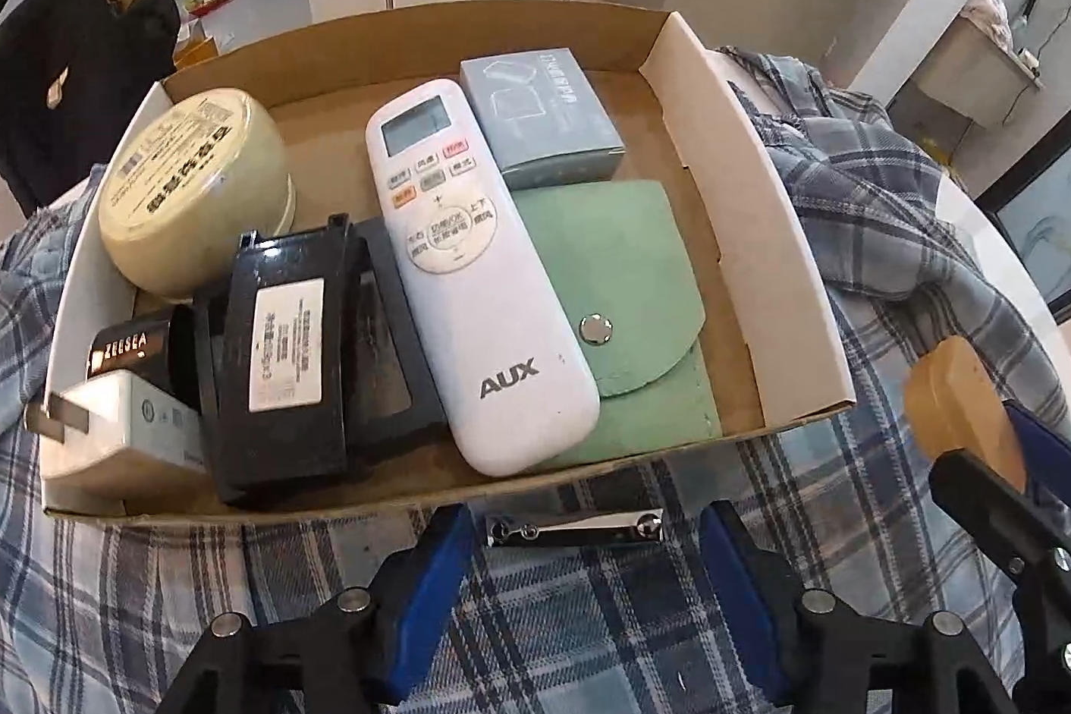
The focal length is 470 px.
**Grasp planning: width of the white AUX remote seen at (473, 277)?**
Side to side, the width of the white AUX remote seen at (473, 277) is about 3.9 cm.

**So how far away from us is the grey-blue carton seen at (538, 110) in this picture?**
The grey-blue carton seen at (538, 110) appears at a camera distance of 14.4 cm.

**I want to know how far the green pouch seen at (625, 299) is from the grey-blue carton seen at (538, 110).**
The 3D distance between the green pouch seen at (625, 299) and the grey-blue carton seen at (538, 110) comes to 7.7 cm.

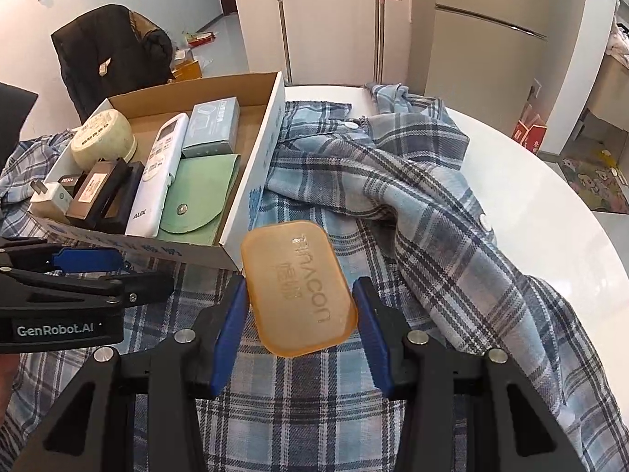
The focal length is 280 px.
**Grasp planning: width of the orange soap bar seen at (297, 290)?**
Side to side, the width of the orange soap bar seen at (297, 290) is about 4.1 cm.

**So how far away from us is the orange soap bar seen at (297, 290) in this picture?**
The orange soap bar seen at (297, 290) appears at a camera distance of 11.2 cm.

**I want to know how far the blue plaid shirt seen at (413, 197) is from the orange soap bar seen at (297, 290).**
The 3D distance between the blue plaid shirt seen at (413, 197) and the orange soap bar seen at (297, 290) comes to 8.2 cm.

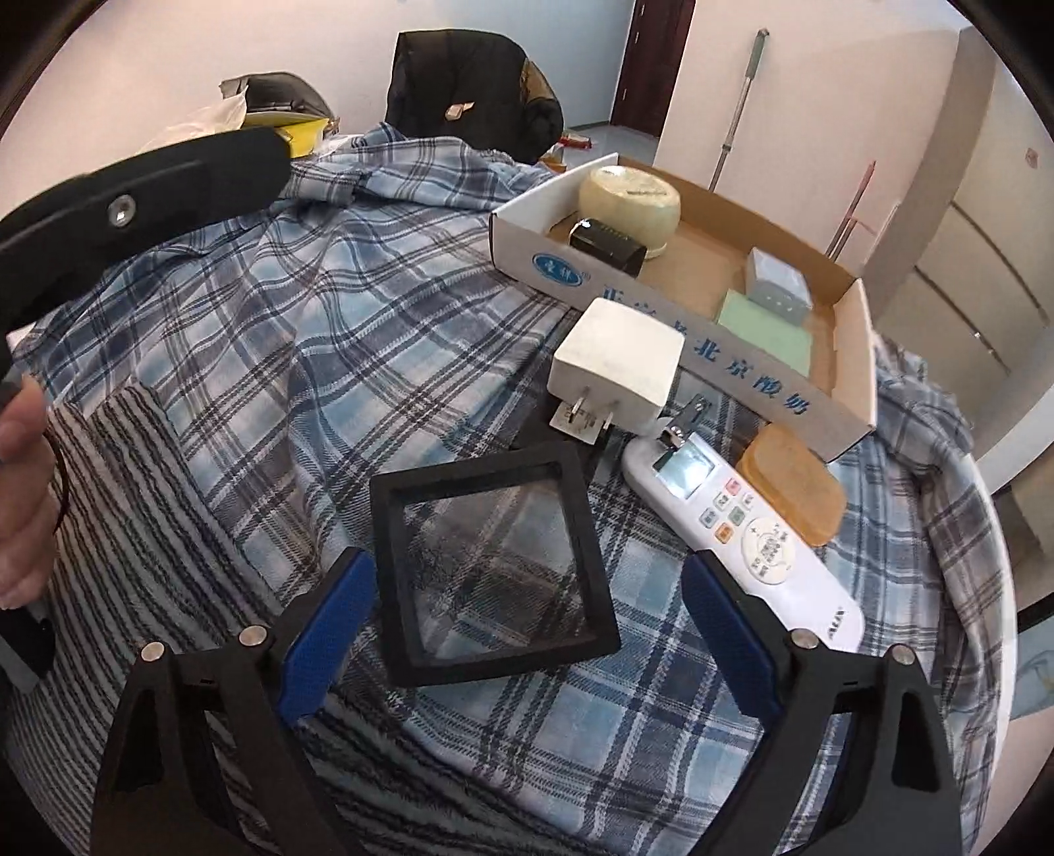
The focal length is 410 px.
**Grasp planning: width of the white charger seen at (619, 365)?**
Side to side, the width of the white charger seen at (619, 365) is about 4.6 cm.

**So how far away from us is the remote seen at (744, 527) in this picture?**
The remote seen at (744, 527) appears at a camera distance of 14.3 cm.

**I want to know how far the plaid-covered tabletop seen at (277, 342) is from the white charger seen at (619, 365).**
The 3D distance between the plaid-covered tabletop seen at (277, 342) and the white charger seen at (619, 365) comes to 18.0 cm.

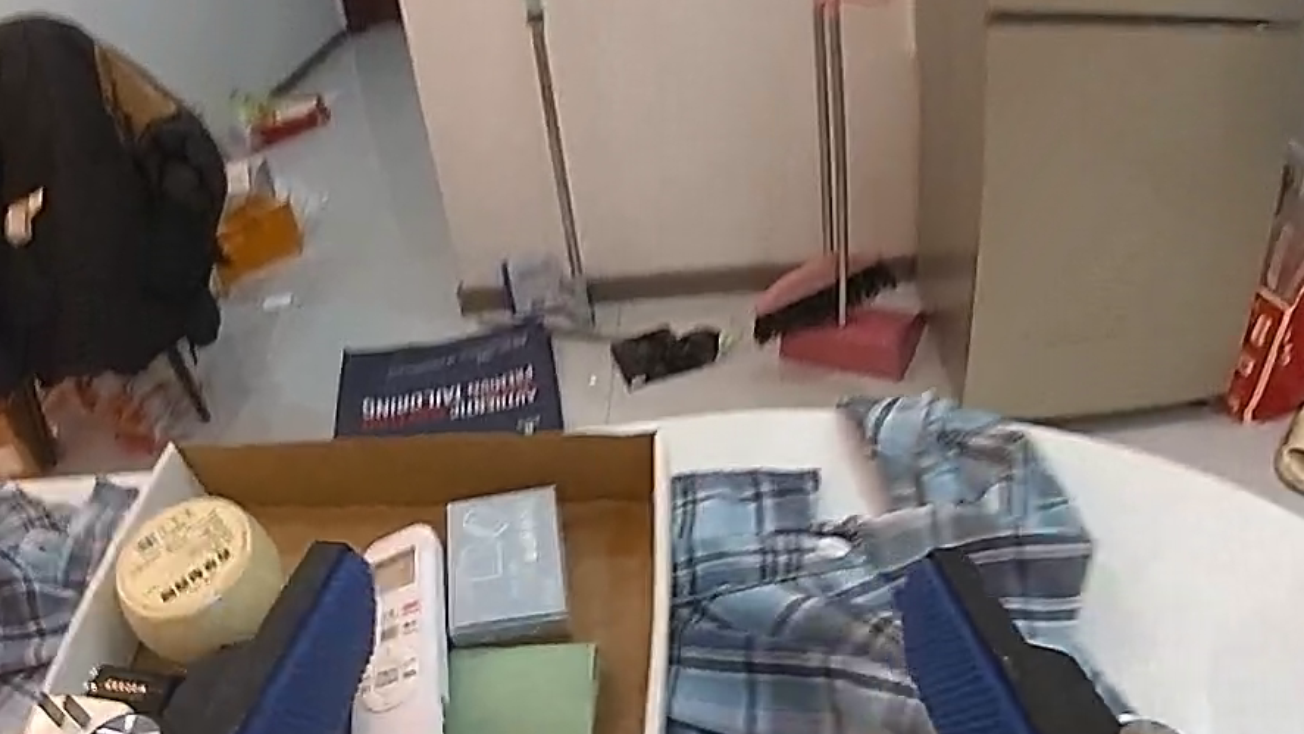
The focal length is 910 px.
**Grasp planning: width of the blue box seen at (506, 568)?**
Side to side, the width of the blue box seen at (506, 568) is about 4.6 cm.

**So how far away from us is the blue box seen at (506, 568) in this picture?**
The blue box seen at (506, 568) appears at a camera distance of 34.2 cm.

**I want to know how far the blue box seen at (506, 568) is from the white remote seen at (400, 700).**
The 3D distance between the blue box seen at (506, 568) and the white remote seen at (400, 700) comes to 6.9 cm.

